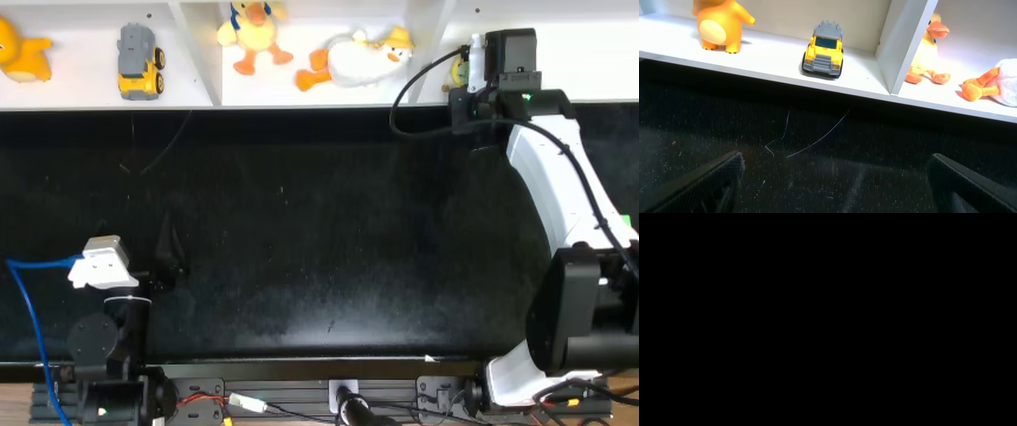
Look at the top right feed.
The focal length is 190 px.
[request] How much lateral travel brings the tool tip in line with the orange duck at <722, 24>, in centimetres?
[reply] Estimate: 17.5 centimetres to the left.
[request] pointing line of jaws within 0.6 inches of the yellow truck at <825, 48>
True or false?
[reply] false
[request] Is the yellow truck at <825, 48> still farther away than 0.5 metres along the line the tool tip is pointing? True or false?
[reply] false
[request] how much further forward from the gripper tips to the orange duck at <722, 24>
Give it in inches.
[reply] 9.6 inches from the fingertips.
